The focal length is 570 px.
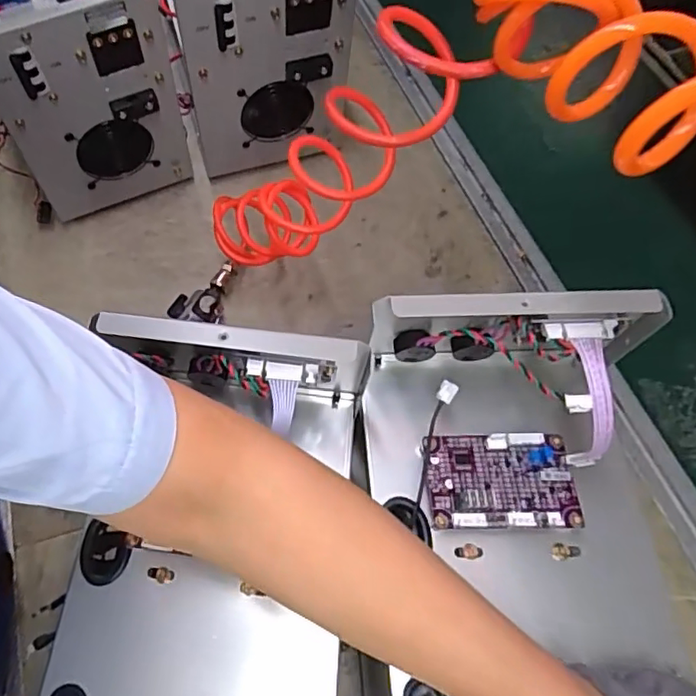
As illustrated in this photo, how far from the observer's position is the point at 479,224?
0.742m

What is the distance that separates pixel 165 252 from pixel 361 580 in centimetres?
52.3

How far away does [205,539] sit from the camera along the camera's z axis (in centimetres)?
26.8

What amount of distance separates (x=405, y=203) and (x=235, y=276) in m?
0.245

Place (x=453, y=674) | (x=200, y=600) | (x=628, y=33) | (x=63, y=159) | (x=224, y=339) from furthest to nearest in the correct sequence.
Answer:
(x=63, y=159) → (x=200, y=600) → (x=224, y=339) → (x=453, y=674) → (x=628, y=33)

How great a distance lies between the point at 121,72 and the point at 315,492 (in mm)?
477

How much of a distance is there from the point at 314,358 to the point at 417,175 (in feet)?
1.574

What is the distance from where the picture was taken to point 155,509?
0.257 m

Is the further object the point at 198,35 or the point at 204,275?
the point at 204,275

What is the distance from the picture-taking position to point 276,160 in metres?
0.721

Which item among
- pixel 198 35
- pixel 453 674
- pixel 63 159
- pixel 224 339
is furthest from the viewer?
pixel 63 159

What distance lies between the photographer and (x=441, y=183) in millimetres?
751

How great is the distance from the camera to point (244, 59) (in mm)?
569

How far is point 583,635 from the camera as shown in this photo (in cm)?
41.5

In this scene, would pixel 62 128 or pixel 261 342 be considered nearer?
pixel 261 342

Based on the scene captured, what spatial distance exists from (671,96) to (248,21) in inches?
17.25

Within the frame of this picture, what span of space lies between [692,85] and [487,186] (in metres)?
0.555

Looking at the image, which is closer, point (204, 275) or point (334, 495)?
point (334, 495)

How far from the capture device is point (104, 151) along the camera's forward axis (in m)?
0.604

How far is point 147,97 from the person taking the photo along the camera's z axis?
56.2cm

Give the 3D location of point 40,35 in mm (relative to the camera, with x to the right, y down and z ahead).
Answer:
(-278, -283, 454)

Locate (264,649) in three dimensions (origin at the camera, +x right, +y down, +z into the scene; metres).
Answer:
(-0.057, 0.187, 0.377)

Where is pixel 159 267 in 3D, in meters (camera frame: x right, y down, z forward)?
(-0.239, -0.102, 0.684)
